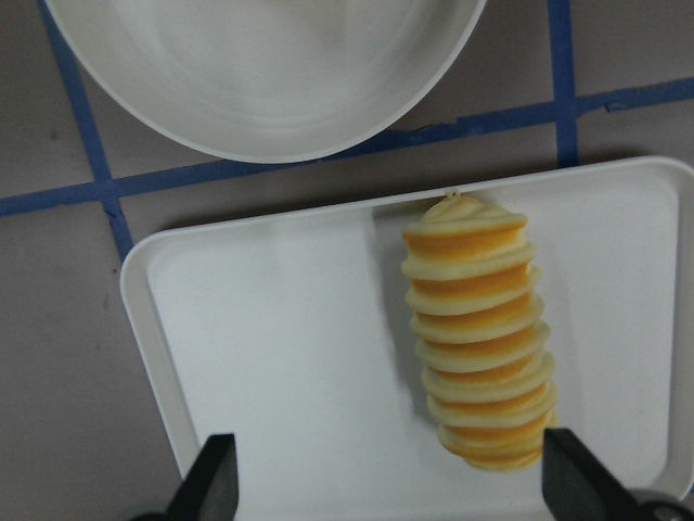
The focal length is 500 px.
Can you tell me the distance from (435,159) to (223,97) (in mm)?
109

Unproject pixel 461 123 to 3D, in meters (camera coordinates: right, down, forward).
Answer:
(0.056, -0.068, 0.250)

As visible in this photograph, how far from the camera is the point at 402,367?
0.296m

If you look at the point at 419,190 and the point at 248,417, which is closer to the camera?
the point at 419,190

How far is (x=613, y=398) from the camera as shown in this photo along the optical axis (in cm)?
29.2

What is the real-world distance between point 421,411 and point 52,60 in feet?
0.910

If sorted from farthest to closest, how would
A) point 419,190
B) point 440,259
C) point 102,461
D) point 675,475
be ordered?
1. point 102,461
2. point 675,475
3. point 419,190
4. point 440,259

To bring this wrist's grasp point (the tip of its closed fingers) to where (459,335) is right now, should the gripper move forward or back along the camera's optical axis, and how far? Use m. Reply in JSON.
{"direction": "forward", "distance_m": 0.077}

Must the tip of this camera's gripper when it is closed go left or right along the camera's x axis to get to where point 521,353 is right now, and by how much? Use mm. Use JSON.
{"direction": "right", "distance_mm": 69}

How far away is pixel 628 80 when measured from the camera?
0.782ft

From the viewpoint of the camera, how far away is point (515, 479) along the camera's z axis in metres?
0.318

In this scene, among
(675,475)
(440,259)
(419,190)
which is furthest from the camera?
(675,475)

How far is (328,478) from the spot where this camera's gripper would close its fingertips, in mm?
187

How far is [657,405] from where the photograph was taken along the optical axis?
29.2 centimetres

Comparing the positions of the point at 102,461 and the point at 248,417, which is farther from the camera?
the point at 102,461

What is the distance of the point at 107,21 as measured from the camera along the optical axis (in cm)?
23.3

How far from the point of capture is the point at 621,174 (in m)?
0.250

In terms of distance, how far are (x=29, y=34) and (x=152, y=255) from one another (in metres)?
0.125

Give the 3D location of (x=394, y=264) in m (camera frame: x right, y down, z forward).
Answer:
(0.024, 0.002, 0.275)

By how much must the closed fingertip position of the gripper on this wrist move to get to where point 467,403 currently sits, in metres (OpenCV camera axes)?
(0.045, 0.011, 0.082)

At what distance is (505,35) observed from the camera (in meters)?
0.235

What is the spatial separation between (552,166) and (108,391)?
0.958 ft

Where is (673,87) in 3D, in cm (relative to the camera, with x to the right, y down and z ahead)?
(15.4, -8.2, 23.8)

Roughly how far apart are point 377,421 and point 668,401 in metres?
0.169

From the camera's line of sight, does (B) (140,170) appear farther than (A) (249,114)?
Yes

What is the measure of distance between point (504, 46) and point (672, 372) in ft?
0.666

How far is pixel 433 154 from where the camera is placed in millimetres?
256
